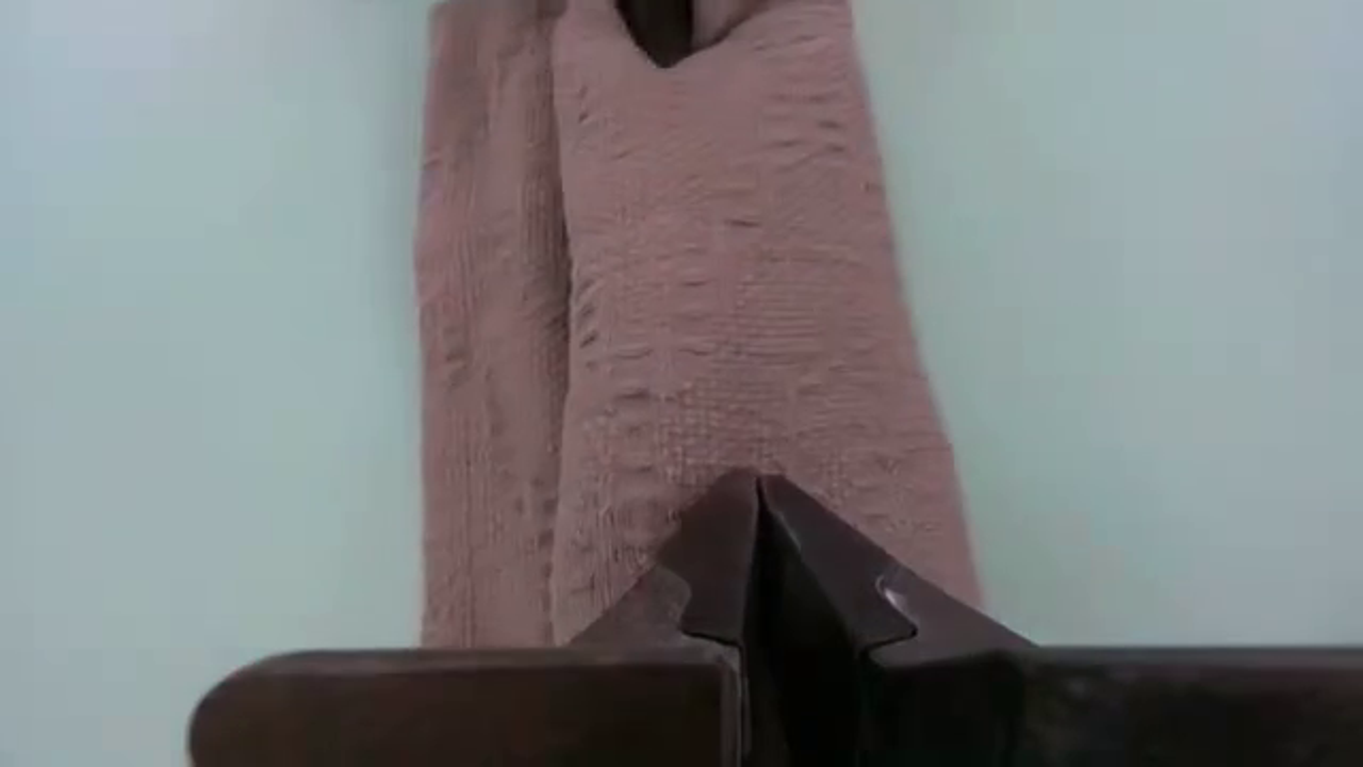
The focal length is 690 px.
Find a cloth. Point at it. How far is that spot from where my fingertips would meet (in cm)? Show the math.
Where the fingertips would meet: pixel (751, 510), depth ≈ 11.0 cm
Cloth: pixel (669, 337), depth ≈ 11.4 cm
Ahead = object depth - fingertip depth = 11.4 - 11.0 = 0.4 cm
Right of the fingertips ≈ -1.3 cm
Down from the fingertips ≈ -2.8 cm
Straight-line distance = sqrt(ahead^2 + right^2 + down^2) = sqrt(0.4^2 + (-1.3)^2 + (-2.8)^2) = 3.1 cm
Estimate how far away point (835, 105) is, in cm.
12.6
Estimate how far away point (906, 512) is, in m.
0.108
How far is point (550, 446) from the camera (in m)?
0.127
